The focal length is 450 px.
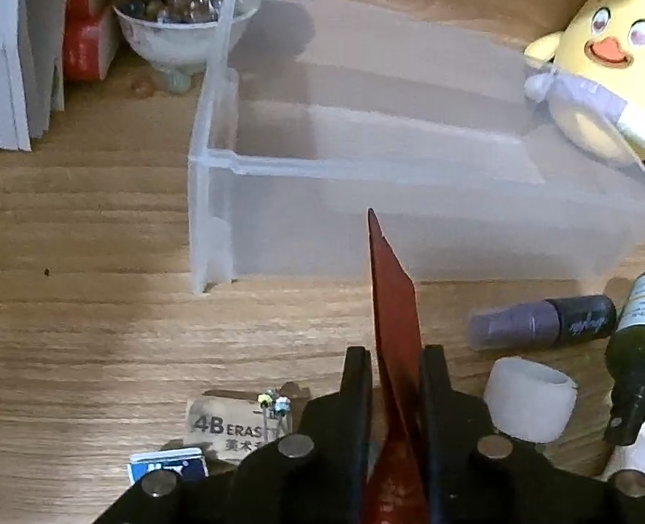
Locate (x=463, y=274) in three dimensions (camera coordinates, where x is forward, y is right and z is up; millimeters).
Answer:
(227, 73, -7)

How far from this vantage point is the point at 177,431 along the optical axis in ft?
0.52

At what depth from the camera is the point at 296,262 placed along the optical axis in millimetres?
198

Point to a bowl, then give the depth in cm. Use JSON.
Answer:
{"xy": [179, 23], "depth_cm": 24.3}

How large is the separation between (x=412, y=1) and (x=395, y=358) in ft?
1.17

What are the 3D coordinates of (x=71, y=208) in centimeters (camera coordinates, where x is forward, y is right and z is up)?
(20.9, -13.4, 2.7)

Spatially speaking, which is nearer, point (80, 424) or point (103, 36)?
point (80, 424)

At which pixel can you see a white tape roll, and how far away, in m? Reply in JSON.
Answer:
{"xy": [529, 404], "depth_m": 0.154}

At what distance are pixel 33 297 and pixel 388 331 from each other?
16.2 cm

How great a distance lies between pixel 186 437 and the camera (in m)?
0.15

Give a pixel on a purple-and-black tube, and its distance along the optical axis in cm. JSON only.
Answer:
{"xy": [544, 323], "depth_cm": 20.0}

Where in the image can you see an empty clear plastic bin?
(398,169)

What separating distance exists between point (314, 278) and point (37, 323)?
13.3cm

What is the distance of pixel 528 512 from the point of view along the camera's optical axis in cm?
5.9

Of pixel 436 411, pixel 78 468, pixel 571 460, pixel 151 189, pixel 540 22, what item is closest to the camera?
pixel 436 411

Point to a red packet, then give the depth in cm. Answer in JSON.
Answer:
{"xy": [398, 506], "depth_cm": 8.3}

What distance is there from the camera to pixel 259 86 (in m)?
0.29

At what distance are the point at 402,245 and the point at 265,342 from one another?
0.07m

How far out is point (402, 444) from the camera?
95 millimetres

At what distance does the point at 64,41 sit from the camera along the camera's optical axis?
0.23 meters

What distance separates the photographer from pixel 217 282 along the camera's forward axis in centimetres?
20.1

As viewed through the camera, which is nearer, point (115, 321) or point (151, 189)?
point (115, 321)
